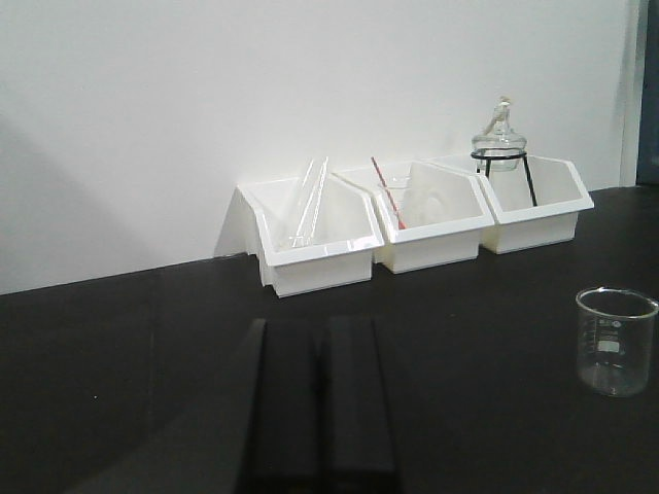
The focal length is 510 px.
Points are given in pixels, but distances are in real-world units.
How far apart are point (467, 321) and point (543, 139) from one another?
0.547 meters

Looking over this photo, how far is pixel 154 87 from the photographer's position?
2.417 ft

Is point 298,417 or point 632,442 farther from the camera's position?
point 632,442

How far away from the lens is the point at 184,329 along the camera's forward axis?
0.585 meters

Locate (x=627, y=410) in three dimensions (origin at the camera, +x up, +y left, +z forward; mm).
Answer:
(-142, -236, 391)

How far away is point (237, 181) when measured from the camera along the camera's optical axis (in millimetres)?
804

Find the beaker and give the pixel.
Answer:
[616, 342]

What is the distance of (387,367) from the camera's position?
96 mm

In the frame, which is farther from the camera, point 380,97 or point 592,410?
point 380,97

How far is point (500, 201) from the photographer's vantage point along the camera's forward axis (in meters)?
0.865

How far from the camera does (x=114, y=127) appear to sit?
73.4 centimetres

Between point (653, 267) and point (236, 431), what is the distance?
70.9cm

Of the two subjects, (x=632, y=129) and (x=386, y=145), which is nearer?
(x=386, y=145)

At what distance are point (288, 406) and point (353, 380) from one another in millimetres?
12

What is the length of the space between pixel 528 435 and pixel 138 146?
623mm

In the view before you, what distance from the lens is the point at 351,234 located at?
70.3 centimetres

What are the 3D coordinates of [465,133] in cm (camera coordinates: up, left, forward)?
(16.2, -26.1, 90.2)

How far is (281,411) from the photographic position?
8.5cm
